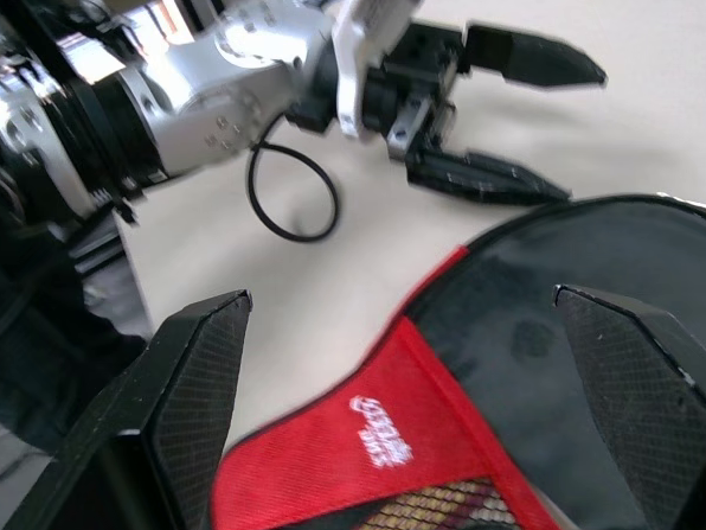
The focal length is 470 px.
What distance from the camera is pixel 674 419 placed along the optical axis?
0.216 feet

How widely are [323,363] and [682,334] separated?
0.654 ft

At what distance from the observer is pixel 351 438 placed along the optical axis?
0.213 metres

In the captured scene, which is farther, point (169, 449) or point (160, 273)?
point (160, 273)

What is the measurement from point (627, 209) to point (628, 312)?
0.200m

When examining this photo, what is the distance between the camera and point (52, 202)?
238 millimetres

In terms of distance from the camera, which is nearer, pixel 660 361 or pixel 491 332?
pixel 660 361

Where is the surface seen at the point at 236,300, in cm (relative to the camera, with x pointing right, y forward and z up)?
(-2.4, 9.5, -0.7)

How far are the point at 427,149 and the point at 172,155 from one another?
0.139 meters

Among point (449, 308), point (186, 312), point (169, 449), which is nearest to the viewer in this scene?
point (169, 449)

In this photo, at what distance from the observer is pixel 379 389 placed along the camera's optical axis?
0.225 m

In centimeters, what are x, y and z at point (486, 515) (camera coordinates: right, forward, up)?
(5.3, 18.4, -9.9)

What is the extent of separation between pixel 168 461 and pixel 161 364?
14 mm

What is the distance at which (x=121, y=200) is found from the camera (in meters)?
0.263

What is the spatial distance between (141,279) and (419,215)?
20.4cm

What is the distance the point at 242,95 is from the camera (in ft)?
0.798

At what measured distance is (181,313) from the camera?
0.274 ft

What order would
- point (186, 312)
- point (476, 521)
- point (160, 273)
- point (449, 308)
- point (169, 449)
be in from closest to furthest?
1. point (169, 449)
2. point (186, 312)
3. point (476, 521)
4. point (449, 308)
5. point (160, 273)

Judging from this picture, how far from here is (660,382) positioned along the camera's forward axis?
0.227ft

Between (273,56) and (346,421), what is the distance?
0.189 m

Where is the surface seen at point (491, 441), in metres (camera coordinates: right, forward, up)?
(0.059, 0.200, -0.076)

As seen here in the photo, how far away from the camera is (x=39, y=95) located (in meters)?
0.223

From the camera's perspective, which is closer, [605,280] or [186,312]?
[186,312]
